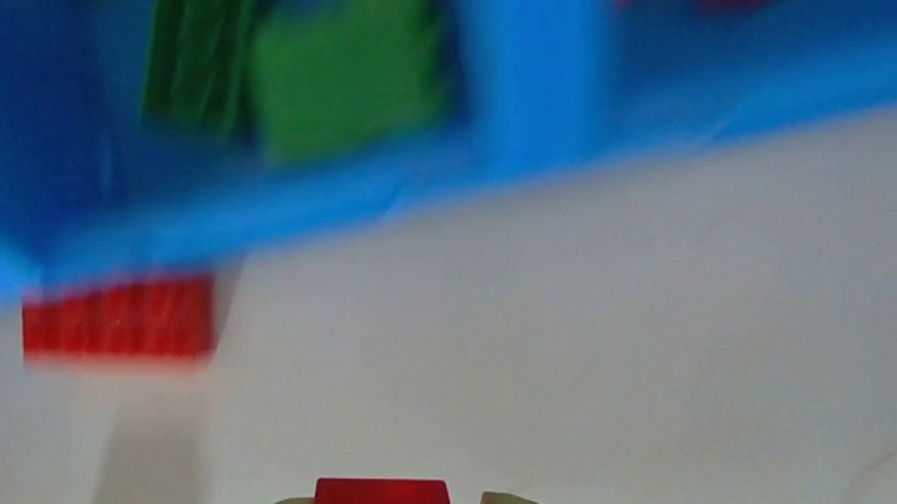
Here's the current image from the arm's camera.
<question>What's the range from the camera to the small red studded plastic brick at pixel x=161, y=318?</question>
<answer>20.7 cm</answer>
<question>Any idea how wide the small red studded plastic brick at pixel x=161, y=318 is?</question>
<answer>2.6 cm</answer>
<question>Sanity check: how long is the small red studded plastic brick at pixel x=161, y=318 really?</question>
<answer>6.5 cm</answer>
